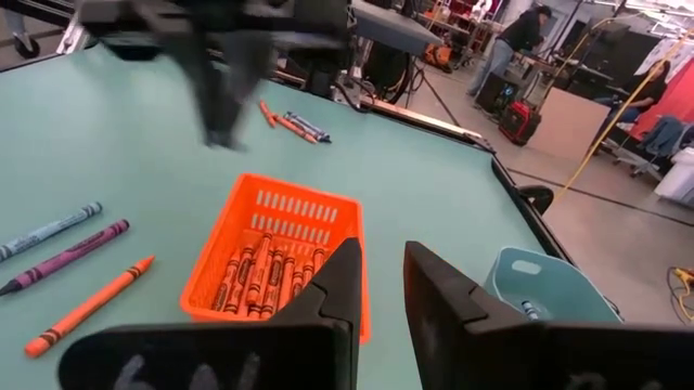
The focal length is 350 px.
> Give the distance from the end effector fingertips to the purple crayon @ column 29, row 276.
~10.1 inches
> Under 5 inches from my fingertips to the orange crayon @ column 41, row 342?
no
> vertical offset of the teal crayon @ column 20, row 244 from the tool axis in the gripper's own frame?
down: 2.4 inches
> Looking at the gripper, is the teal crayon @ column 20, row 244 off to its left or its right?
left
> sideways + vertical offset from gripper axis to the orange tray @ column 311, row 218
left: 2.0 inches; down: 3.2 inches
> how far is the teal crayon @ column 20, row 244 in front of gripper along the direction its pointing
~4.8 inches
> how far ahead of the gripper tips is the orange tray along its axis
~8.4 inches
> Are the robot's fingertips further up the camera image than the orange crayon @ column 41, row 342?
yes
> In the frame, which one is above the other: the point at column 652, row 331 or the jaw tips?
the jaw tips
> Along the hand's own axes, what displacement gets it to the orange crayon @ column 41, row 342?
left: 7.5 inches; down: 3.7 inches; forward: 2.5 inches
